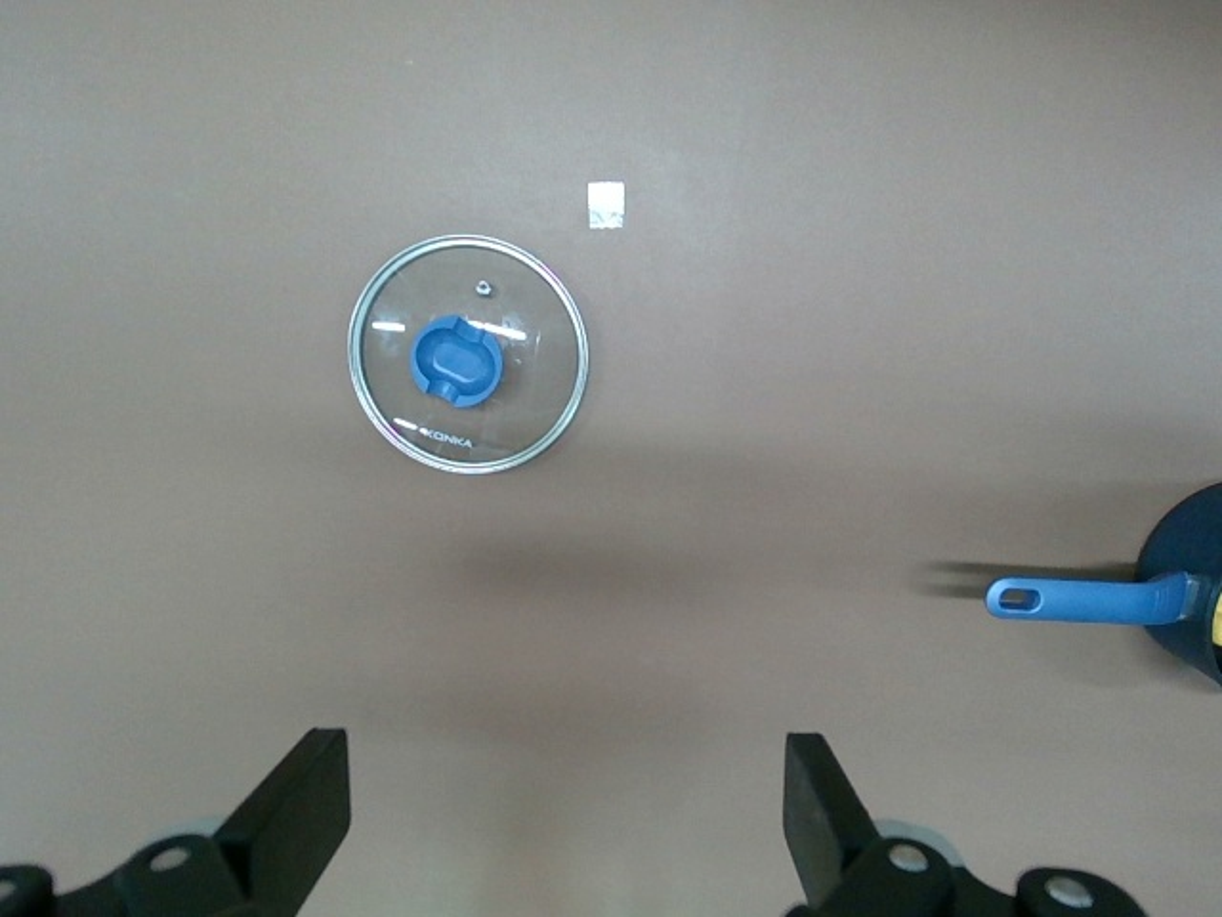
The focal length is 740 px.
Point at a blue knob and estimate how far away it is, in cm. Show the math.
Location: (455, 354)
Endpoints: (415, 341), (497, 382)
Size in the image = sqrt((497 - 415)^2 + (382 - 341)^2) = 92 px
True size ≈ 6.4 cm
Distance from the camera = focal length * true size / size in the image = 740 * 6.4 / 92 = 51.5 cm
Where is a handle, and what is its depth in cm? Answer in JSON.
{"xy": [1165, 600], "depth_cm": 51.9}
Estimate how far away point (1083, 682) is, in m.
0.620
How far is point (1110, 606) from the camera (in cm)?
51.6
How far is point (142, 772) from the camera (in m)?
0.614
